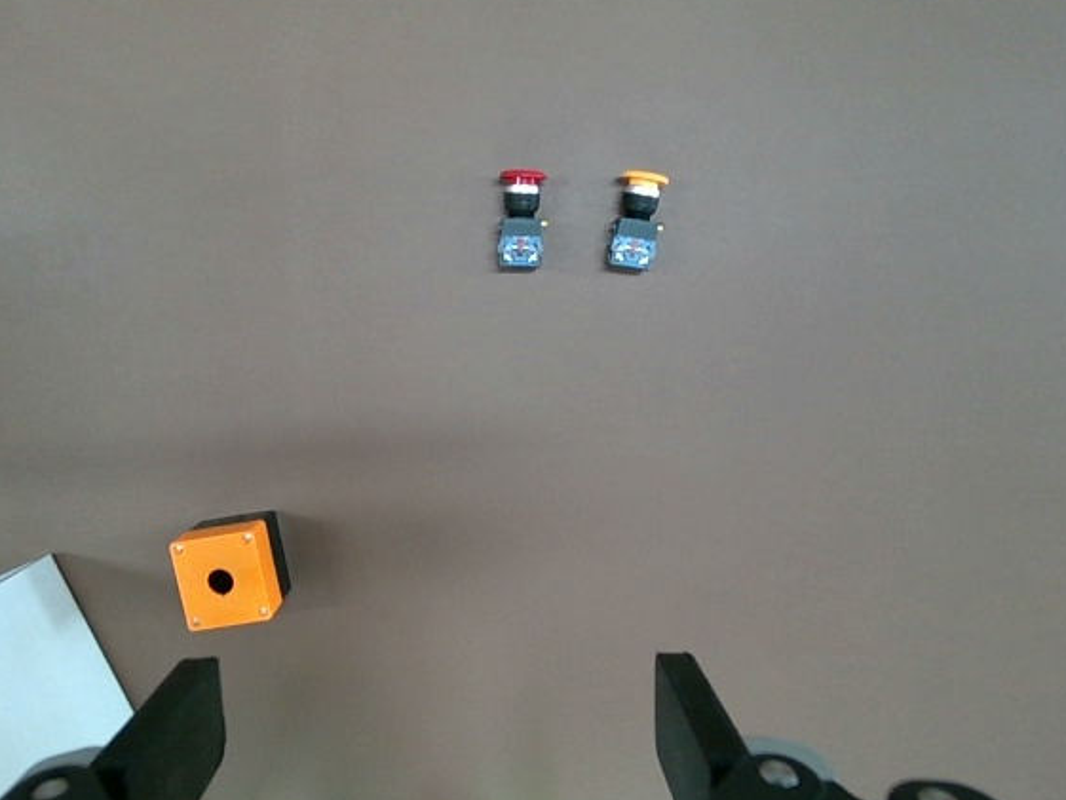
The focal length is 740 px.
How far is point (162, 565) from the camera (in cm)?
66.8
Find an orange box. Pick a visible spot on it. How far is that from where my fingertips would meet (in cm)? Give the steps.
Where the fingertips would meet: pixel (438, 667), depth ≈ 16.4 cm
Orange box: pixel (230, 569), depth ≈ 60.1 cm
Ahead = object depth - fingertip depth = 60.1 - 16.4 = 43.7 cm
Right of the fingertips ≈ -19.9 cm
Down from the fingertips ≈ 7.9 cm
Straight-line distance = √(ahead² + right² + down²) = √(43.7² + (-19.9)² + 7.9²) = 48.7 cm
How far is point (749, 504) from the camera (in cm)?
65.7
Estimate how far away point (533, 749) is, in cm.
69.3
